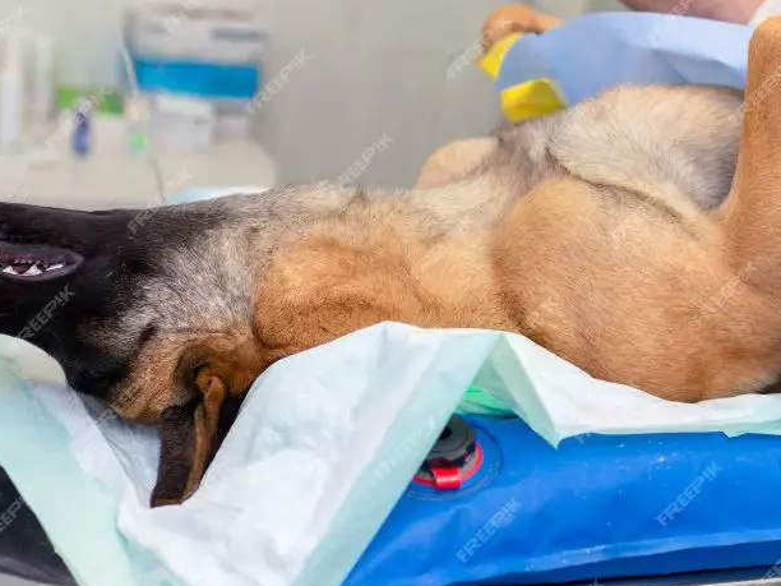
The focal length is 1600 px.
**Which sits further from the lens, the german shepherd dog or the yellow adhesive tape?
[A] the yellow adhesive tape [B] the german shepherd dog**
A

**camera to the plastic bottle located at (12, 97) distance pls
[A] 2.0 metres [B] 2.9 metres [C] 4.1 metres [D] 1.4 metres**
A

